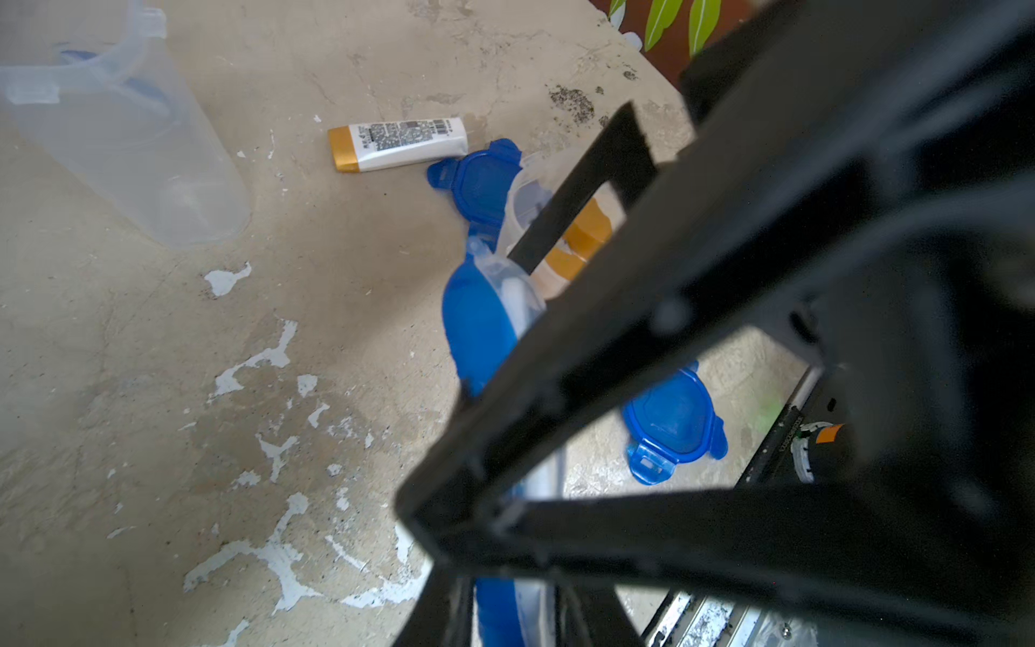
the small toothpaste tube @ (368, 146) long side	11.6cm.
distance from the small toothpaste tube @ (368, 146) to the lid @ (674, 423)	34.0cm.
